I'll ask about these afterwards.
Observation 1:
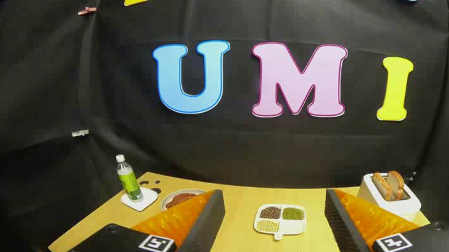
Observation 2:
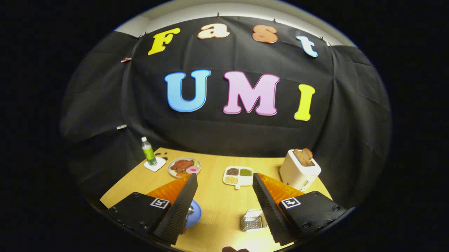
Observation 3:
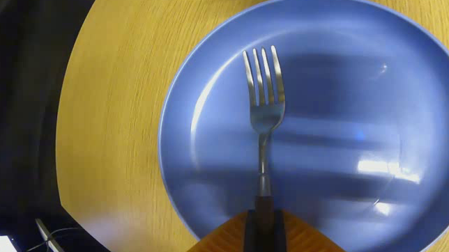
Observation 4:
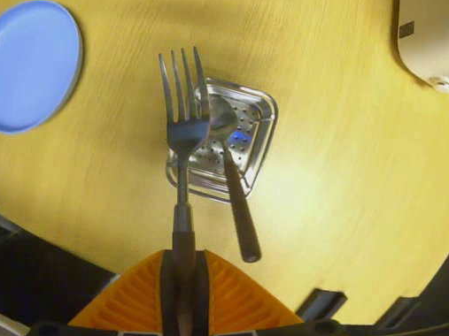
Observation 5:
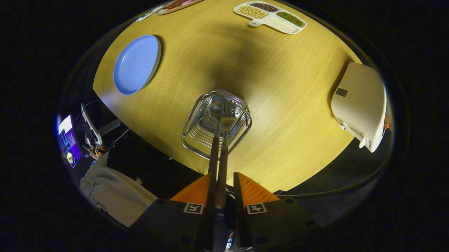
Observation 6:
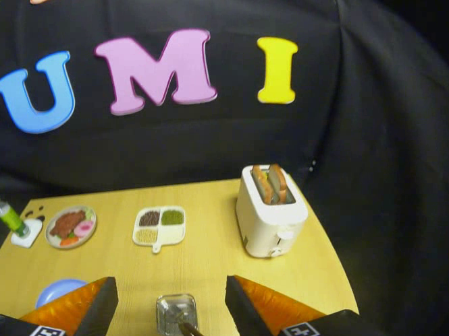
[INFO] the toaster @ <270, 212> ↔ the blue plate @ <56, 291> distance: 58.7 centimeters
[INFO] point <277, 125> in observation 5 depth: 22.7 centimeters
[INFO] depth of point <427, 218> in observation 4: 32.1 centimeters
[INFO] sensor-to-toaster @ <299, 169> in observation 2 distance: 37.5 centimeters
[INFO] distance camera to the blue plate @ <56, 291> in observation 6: 36.0 centimeters
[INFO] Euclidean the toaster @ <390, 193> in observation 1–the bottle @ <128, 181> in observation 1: 83.1 centimeters
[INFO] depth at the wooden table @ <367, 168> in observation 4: 31.5 centimeters
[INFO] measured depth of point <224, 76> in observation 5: 19.5 centimeters
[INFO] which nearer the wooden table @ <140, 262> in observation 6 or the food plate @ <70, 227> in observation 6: The wooden table
